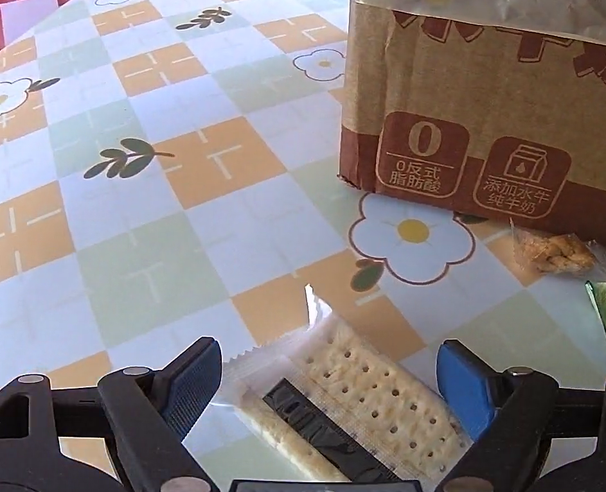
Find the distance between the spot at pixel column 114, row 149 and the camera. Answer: Somewhere near 9.8 inches.
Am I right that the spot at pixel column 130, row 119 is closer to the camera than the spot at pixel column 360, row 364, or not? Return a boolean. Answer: False
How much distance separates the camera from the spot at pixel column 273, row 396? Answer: The spot at pixel column 273, row 396 sits about 6.3 inches away.
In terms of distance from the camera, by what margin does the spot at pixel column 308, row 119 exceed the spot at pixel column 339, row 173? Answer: 1.5 inches, approximately.
